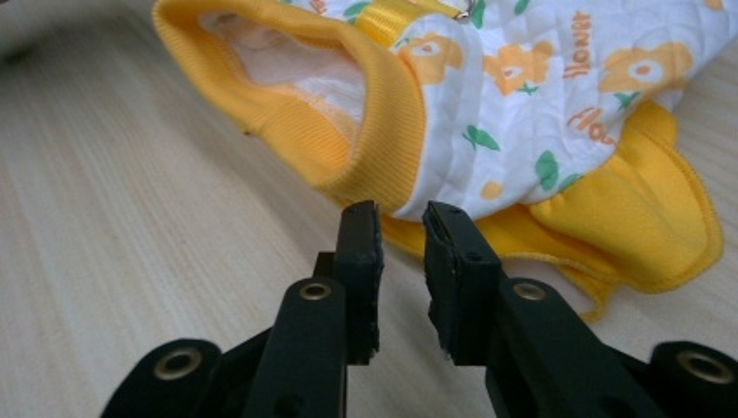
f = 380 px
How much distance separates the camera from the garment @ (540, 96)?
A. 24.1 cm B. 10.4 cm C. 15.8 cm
B
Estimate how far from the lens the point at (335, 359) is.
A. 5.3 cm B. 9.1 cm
A
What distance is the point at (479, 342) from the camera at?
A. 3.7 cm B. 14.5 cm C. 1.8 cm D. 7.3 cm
D
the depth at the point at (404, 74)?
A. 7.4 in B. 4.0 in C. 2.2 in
B
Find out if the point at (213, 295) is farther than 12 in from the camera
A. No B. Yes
A
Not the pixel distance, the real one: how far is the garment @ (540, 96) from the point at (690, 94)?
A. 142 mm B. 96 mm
B
